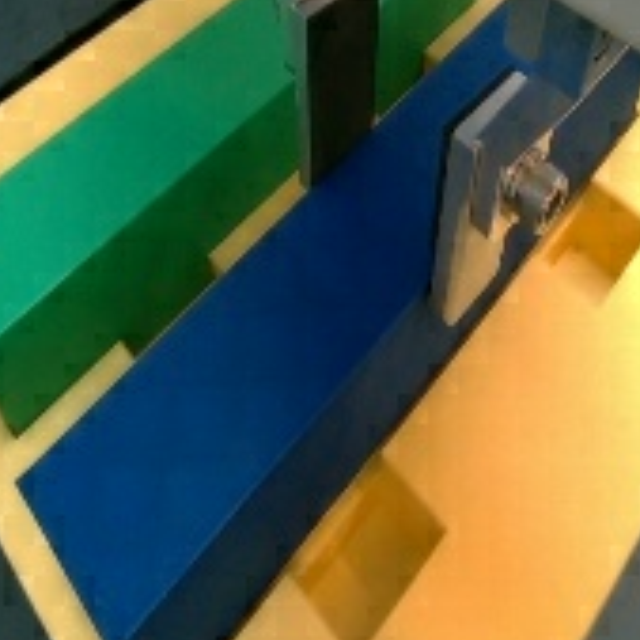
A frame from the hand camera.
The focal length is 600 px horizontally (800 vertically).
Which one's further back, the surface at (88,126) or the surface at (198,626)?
the surface at (88,126)
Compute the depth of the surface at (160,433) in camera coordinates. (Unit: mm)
120mm
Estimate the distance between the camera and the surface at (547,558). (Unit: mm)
140mm
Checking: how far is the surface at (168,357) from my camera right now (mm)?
129mm
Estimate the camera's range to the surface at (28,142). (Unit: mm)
215mm
